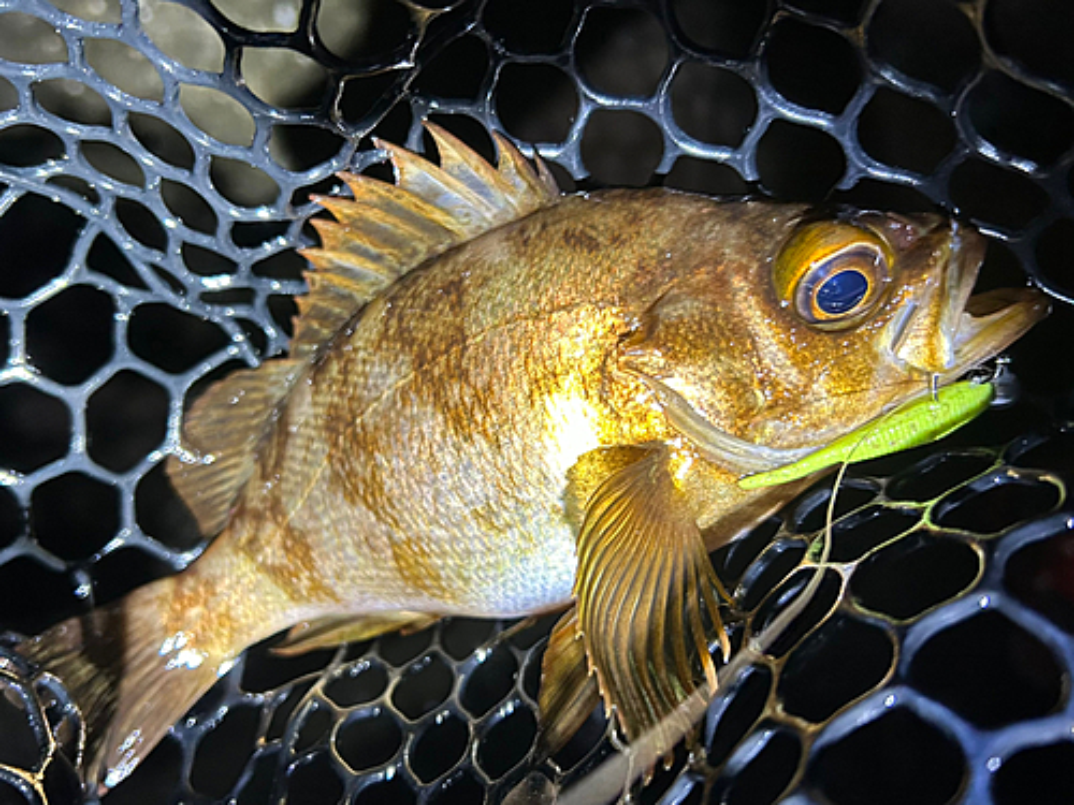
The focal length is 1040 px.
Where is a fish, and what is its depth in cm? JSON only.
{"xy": [527, 434], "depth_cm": 19.4}
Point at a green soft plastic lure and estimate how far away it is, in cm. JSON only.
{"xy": [890, 432], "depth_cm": 17.8}
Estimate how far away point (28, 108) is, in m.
0.231
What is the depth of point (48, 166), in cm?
24.3
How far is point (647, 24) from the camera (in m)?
0.218
